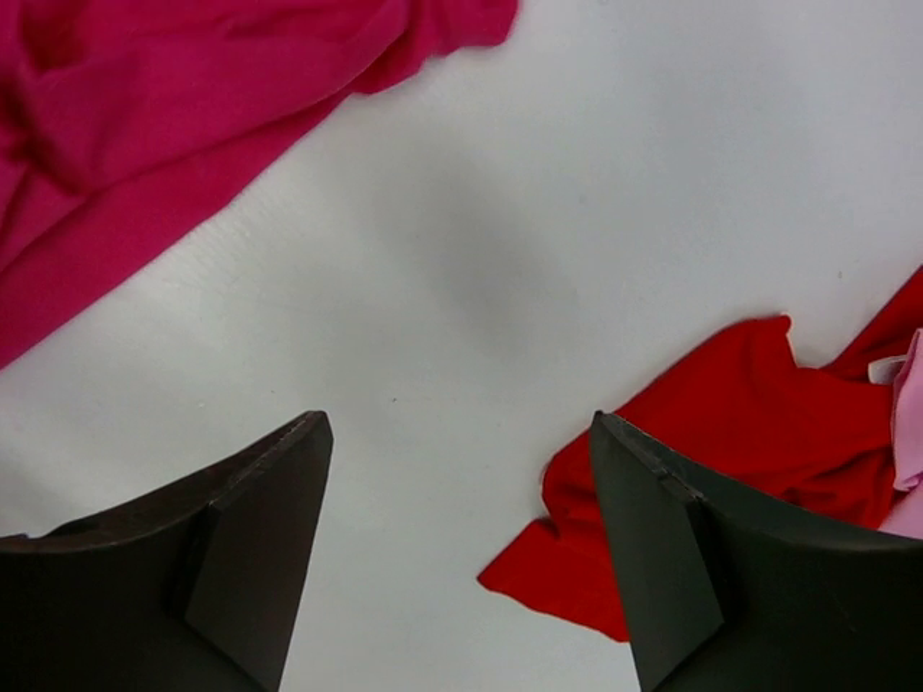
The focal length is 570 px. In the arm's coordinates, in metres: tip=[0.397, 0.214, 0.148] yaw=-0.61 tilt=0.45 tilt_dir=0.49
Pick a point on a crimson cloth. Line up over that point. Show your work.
Crimson cloth: pixel (802, 433)
Spot straight below the gripper: (399, 260)
Gap right in the image ≈ 0.220 m
Gap up in the image ≈ -0.109 m
Image right, in the arm's axes = (cos(yaw), sin(yaw)) = (cos(-0.61), sin(-0.61)) = (0.820, -0.573)
Image up, in the arm's axes = (-sin(yaw), cos(yaw)) = (0.573, 0.820)
Move = gap right × image right + gap up × image up = 0.220 × (0.820, -0.573) + (-0.109) × (0.573, 0.820) = (0.118, -0.215) m
Target = tip + move = (0.397, 0.214) + (0.118, -0.215) = (0.515, -0.001) m
Length of the move = √(0.118² + (-0.215)²) = 0.245 m
Lined up already (within 0.02 m)? 0.245 ≥ 0.02, so no
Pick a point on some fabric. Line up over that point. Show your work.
Fabric: pixel (904, 522)
Spot straight below the gripper: (399, 260)
Gap right in the image ≈ 0.316 m
Gap up in the image ≈ -0.190 m
Image right, in the arm's axes = (cos(yaw), sin(yaw)) = (cos(-0.61), sin(-0.61)) = (0.820, -0.573)
Image up, in the arm's axes = (-sin(yaw), cos(yaw)) = (0.573, 0.820)
Move = gap right × image right + gap up × image up = 0.316 × (0.820, -0.573) + (-0.190) × (0.573, 0.820) = (0.150, -0.337) m
Target = tip + move = (0.397, 0.214) + (0.150, -0.337) = (0.547, -0.123) m
Length of the move = √(0.150² + (-0.337)²) = 0.369 m
Lined up already (within 0.02 m)? 0.369 ≥ 0.02, so no
